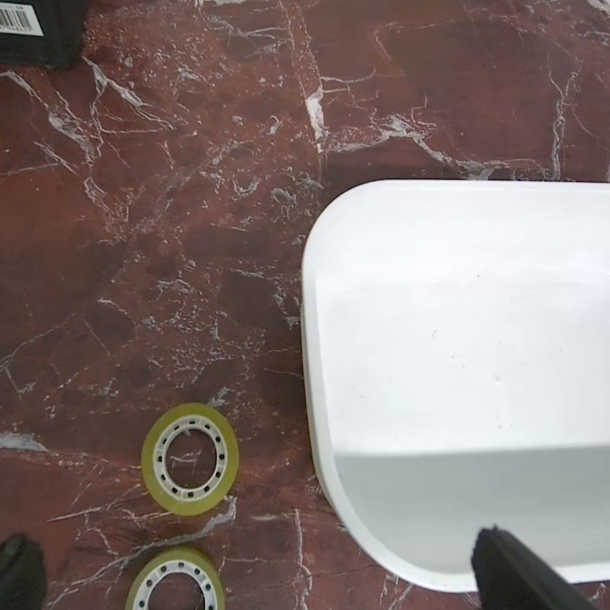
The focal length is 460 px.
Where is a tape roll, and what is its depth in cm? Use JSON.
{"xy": [188, 418], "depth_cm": 22.2}
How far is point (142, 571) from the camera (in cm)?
19.9
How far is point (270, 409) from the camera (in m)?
0.244
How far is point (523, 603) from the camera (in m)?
0.078
